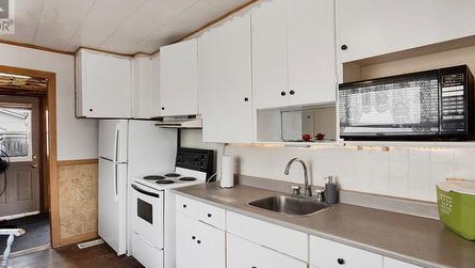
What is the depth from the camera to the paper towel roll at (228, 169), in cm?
245.3
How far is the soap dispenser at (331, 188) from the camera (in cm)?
185.0
